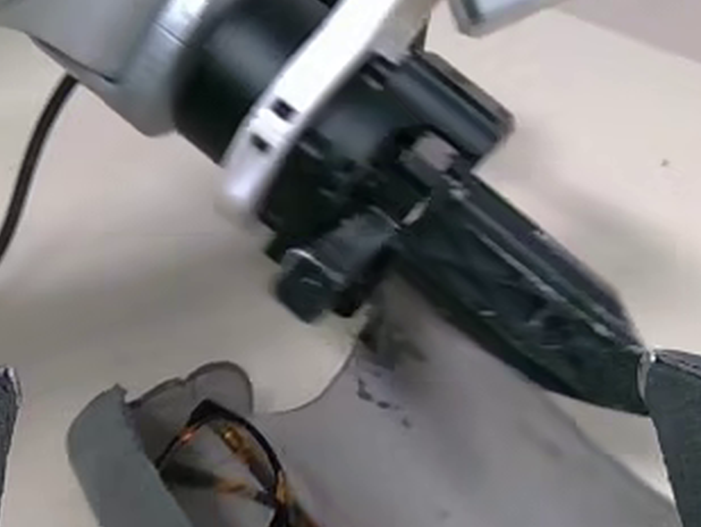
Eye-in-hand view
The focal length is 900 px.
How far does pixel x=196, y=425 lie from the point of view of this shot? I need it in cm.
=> about 25.4 centimetres
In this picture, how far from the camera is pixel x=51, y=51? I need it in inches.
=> about 8.6 inches
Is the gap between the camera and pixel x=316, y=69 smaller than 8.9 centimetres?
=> no
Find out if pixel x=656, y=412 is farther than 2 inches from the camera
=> yes
